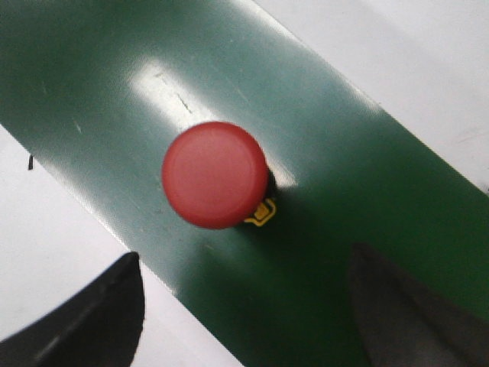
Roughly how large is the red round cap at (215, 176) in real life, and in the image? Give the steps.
True size ~ 3.3 cm
Opposite edges: (215, 121), (215, 228)
Size in pixels = 228 - 121 = 107 px
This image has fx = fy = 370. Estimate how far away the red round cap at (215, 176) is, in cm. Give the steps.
Distance = focal length * true size / size in pixels = 370 * 3.3 / 107 = 11.4 cm
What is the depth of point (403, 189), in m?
0.188
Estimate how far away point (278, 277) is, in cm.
19.3
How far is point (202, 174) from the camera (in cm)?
11.6
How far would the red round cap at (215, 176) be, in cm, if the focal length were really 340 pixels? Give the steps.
Distance = focal length * true size / size in pixels = 340 * 3.3 / 107 = 10.5 cm
